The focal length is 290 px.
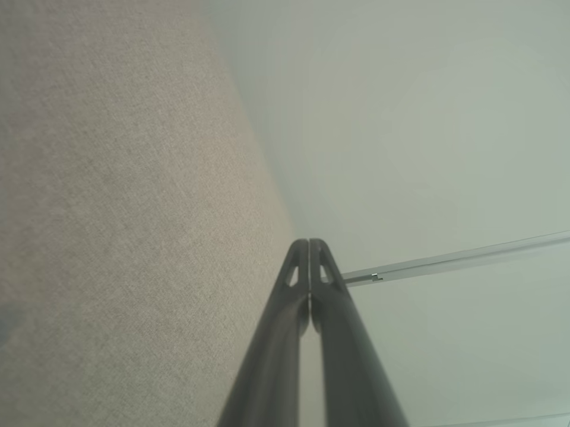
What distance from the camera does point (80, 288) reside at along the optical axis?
154 millimetres

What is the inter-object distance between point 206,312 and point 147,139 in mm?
134

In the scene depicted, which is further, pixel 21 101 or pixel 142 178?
pixel 142 178

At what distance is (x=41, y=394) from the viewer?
0.440 ft

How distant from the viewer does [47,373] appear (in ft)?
0.450

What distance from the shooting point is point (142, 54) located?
0.727ft

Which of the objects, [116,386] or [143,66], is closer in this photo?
[116,386]

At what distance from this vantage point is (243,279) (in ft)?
0.937

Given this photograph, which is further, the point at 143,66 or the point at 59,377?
the point at 143,66

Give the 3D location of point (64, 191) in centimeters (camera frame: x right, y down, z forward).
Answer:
(-11.1, -1.1, 15.4)

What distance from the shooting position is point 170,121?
0.236 metres

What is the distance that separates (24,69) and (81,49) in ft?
0.135

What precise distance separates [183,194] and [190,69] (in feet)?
0.440

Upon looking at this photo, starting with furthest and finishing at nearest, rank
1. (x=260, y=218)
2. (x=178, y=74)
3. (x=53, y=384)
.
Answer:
(x=260, y=218) → (x=178, y=74) → (x=53, y=384)

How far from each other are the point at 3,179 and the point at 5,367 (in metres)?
0.079

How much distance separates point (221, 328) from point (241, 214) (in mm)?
114

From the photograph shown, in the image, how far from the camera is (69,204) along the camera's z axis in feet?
0.508

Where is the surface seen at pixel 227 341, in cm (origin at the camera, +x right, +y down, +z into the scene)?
(-4.7, 10.6, 24.8)

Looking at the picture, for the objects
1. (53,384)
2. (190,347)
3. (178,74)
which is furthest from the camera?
(178,74)

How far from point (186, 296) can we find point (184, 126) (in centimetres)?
13.8

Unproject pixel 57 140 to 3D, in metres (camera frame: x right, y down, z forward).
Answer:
(-0.116, -0.037, 0.154)

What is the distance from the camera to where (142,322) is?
18.2cm

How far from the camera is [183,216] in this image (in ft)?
0.748
